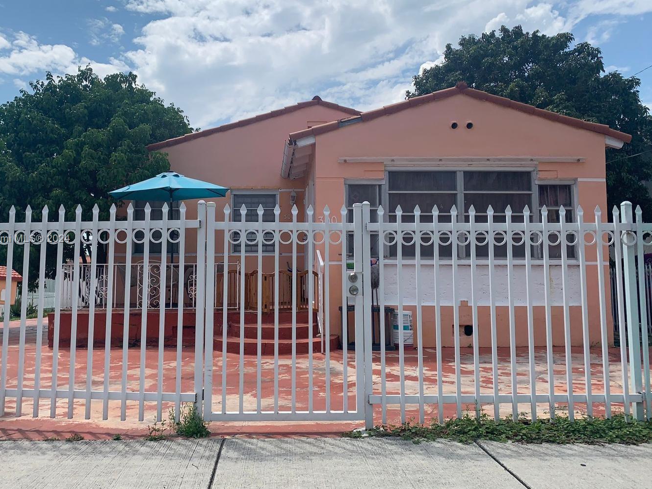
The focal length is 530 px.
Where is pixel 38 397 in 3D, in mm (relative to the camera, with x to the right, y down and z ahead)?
(-2352, 1248, 4228)

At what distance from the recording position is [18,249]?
10666mm

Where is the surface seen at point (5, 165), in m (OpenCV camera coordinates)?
(-6.64, -1.65, 10.63)

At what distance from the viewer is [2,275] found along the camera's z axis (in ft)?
15.5

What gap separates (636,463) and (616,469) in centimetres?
21

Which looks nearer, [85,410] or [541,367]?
[85,410]

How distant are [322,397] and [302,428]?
3.39ft

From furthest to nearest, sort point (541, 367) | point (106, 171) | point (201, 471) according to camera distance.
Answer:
point (106, 171) → point (541, 367) → point (201, 471)

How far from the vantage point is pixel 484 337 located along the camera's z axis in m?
8.88

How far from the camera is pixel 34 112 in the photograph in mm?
11391

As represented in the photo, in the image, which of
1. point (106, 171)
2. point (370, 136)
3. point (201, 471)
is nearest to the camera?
point (201, 471)

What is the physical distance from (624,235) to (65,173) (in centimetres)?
1036

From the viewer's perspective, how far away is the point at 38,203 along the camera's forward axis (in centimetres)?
1058

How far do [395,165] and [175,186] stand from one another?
3.81 metres

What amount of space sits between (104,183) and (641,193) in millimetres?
13473

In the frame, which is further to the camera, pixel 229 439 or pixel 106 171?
pixel 106 171

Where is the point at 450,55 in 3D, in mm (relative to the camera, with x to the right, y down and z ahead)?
(4267, -6514, 18258)

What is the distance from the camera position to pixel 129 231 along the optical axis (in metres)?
4.22

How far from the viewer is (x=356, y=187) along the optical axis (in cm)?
935

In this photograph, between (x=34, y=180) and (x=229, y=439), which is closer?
(x=229, y=439)

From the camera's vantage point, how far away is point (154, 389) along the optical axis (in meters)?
5.88

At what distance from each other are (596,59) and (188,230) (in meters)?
13.1

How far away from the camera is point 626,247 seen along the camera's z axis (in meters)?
4.54
